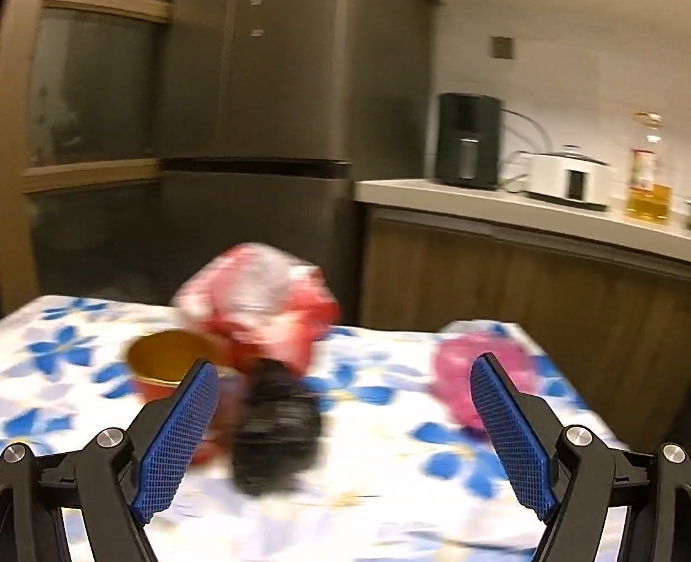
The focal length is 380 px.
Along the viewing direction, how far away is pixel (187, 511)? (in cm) 19.0
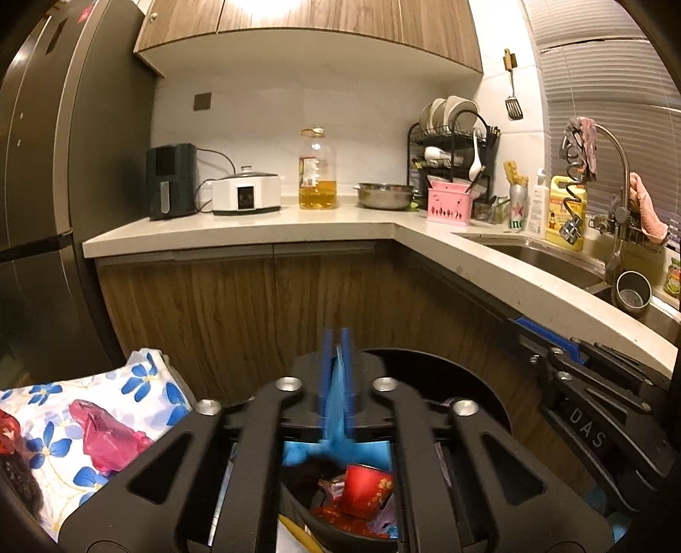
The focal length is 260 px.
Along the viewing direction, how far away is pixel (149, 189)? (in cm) 76.9
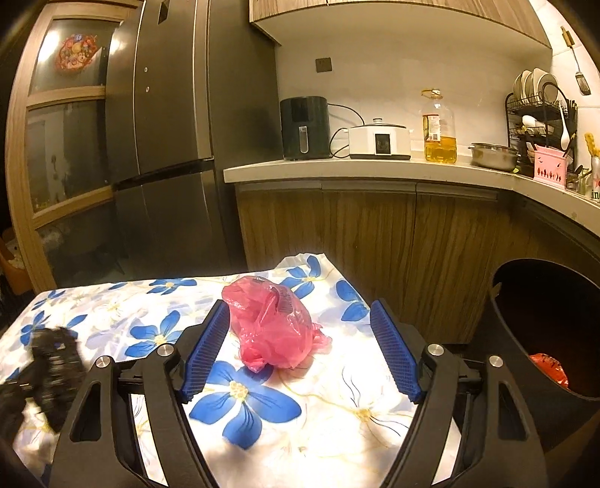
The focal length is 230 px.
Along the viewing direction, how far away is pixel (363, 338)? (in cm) 22.6
